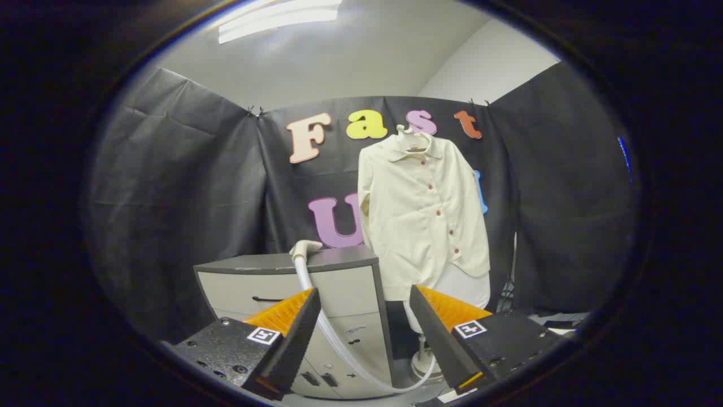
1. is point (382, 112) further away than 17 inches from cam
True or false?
True.
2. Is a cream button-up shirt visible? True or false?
True.
